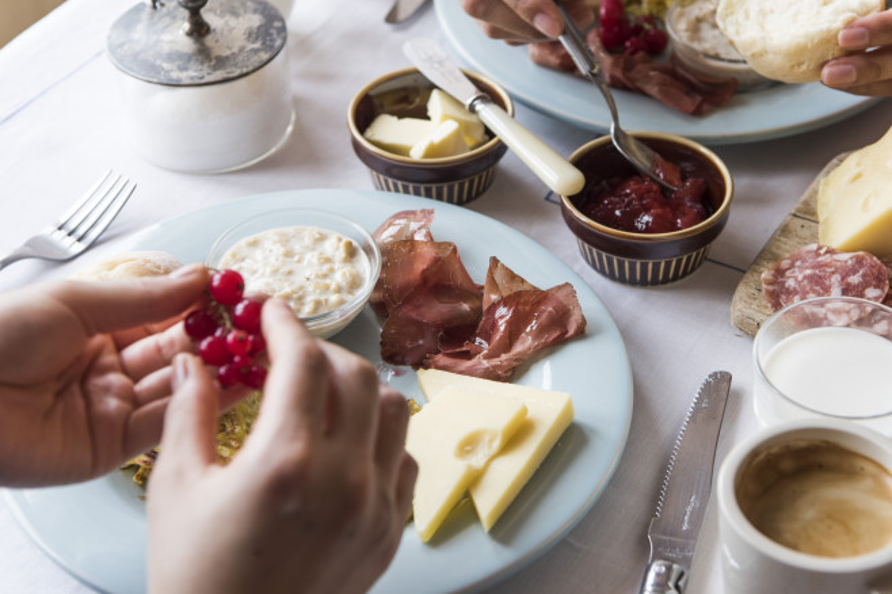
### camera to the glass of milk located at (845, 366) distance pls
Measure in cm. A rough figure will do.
Looks like 65 cm.

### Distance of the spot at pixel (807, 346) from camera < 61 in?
Yes.

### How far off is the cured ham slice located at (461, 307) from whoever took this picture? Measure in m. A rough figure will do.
0.72 m from the camera.

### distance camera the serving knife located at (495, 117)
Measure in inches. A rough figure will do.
About 31 in.

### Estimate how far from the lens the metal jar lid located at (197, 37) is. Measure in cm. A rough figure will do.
It's roughly 79 cm from the lens.

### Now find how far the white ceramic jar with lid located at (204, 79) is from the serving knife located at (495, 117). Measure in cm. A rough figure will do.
I'd say 15 cm.

